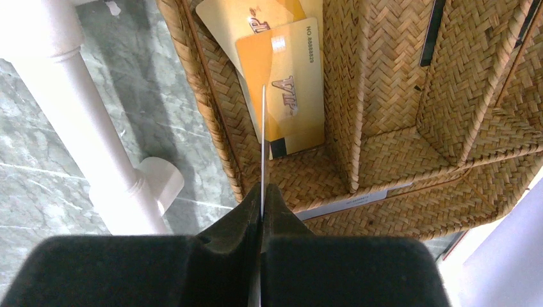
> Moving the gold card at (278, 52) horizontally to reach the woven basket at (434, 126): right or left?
right
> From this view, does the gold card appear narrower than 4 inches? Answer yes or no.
Yes.
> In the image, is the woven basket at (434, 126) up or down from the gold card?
down
